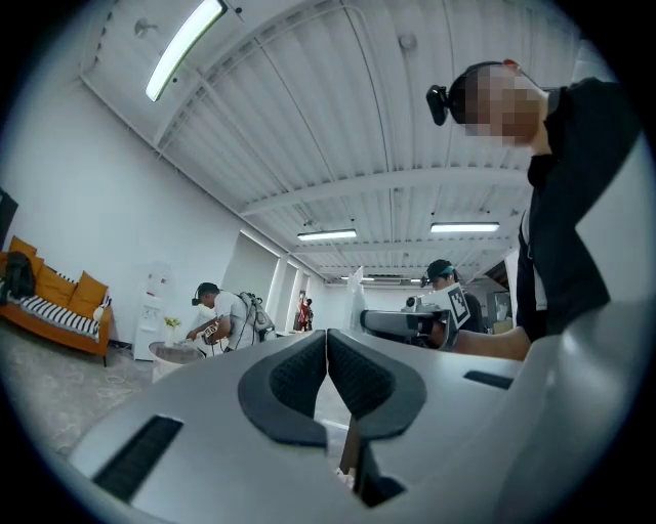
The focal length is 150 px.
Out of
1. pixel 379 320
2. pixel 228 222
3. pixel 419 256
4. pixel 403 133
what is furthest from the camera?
pixel 419 256

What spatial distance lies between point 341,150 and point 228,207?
2.302 meters

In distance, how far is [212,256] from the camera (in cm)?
246.0

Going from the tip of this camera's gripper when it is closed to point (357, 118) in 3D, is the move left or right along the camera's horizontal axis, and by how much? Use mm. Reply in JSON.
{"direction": "right", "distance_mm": 299}

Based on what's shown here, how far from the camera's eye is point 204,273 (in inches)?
90.38

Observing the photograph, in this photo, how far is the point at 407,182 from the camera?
5.452 feet

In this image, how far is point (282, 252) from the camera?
4.453 meters

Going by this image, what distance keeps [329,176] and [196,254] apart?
2.490 meters

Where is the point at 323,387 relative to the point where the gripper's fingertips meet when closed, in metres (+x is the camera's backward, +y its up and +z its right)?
(-2.002, -2.101, -0.060)

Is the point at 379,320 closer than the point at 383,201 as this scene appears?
Yes

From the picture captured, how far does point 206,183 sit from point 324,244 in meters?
2.939

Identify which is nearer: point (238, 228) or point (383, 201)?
point (383, 201)

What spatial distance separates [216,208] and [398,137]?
310.6cm

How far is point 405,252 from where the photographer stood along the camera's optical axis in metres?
3.783

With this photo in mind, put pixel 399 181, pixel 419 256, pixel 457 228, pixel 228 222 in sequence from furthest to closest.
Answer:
pixel 419 256 → pixel 228 222 → pixel 457 228 → pixel 399 181

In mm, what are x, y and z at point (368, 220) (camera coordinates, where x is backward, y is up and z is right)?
(-2861, 702, 800)

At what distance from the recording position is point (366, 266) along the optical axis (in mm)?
5010

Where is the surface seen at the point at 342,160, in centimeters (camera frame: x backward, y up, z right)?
(-174.5, 121.4, 20.3)

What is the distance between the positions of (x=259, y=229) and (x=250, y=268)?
93.6 cm

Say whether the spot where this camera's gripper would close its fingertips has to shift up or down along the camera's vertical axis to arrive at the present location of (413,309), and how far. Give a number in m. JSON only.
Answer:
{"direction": "down", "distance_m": 0.030}

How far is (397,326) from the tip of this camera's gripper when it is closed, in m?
0.103

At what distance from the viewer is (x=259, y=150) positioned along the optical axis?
170.4 cm

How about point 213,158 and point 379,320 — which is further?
point 213,158

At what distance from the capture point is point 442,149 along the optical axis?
1.304 m

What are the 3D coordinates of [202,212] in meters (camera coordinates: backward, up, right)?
(-2.250, 0.792, -2.185)

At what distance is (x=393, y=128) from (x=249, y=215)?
298.1cm

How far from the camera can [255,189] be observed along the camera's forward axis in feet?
7.928
